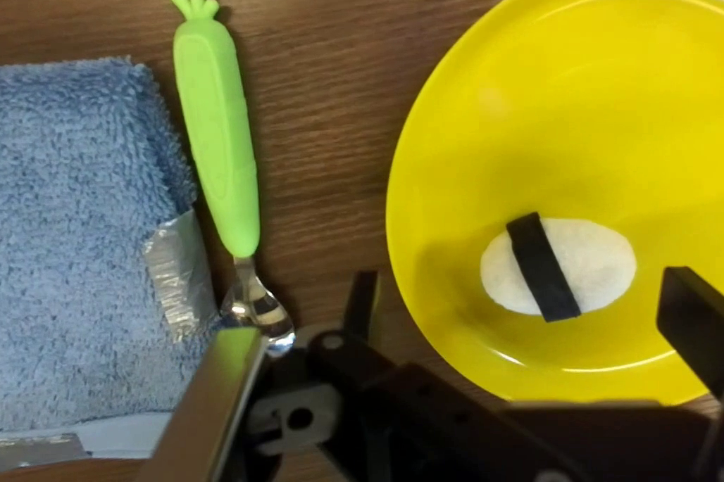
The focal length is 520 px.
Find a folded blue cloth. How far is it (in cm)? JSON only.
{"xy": [60, 243], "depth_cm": 19.2}
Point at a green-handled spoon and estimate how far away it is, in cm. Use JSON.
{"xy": [219, 138], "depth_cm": 18.9}
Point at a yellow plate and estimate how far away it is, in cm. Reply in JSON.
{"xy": [652, 116], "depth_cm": 20.6}
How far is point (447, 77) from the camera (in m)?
0.191
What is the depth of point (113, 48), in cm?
19.4
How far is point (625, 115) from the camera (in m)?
0.206
